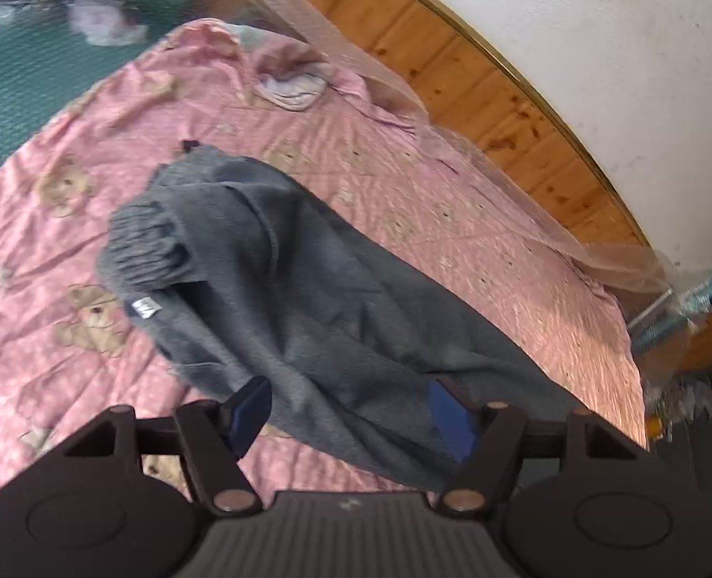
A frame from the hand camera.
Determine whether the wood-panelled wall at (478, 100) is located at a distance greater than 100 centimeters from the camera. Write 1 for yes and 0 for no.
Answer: 0
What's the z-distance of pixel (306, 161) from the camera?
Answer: 46.9 centimeters.
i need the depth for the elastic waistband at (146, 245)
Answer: 20.9 centimeters.
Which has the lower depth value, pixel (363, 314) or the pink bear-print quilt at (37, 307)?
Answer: The pink bear-print quilt at (37, 307).
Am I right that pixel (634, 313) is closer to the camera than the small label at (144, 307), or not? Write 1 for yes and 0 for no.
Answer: 0
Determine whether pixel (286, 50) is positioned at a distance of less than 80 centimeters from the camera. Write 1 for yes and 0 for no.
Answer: 1
